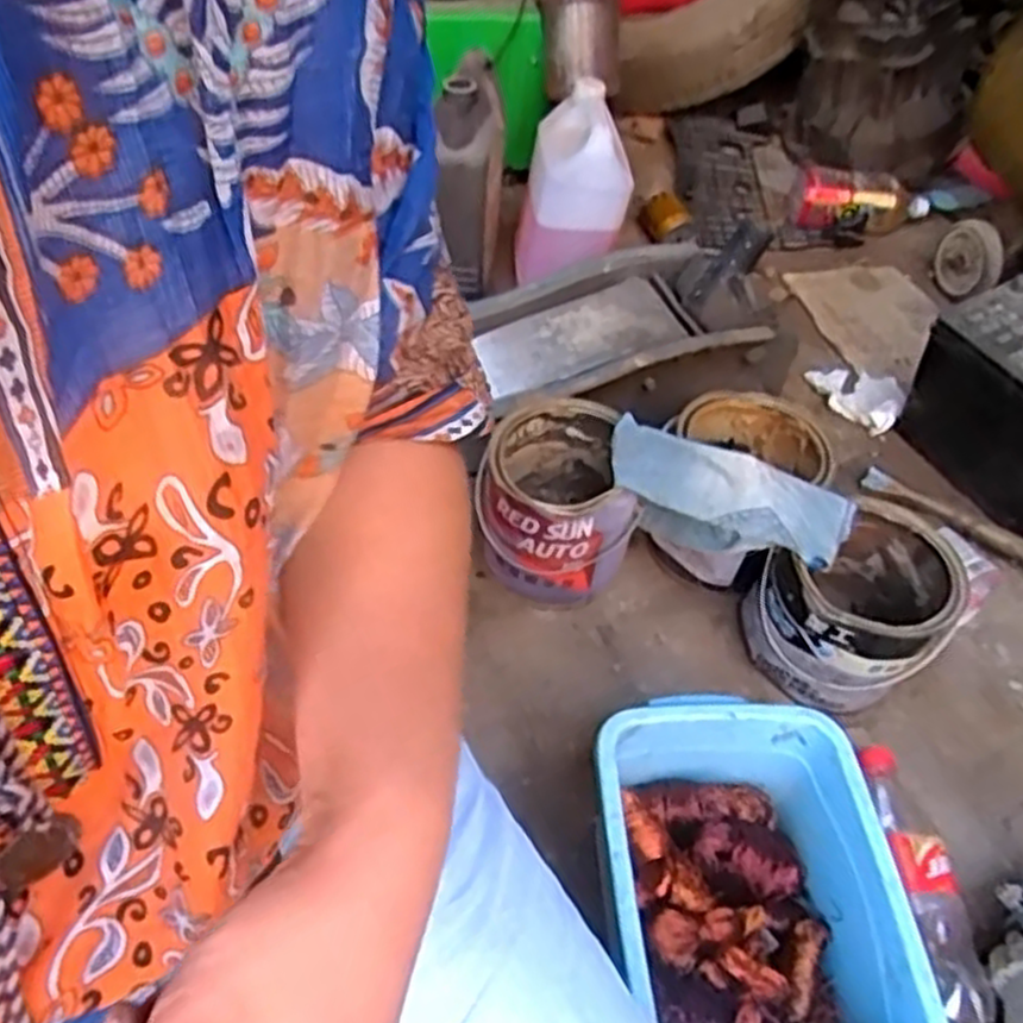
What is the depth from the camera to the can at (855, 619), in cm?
85.2
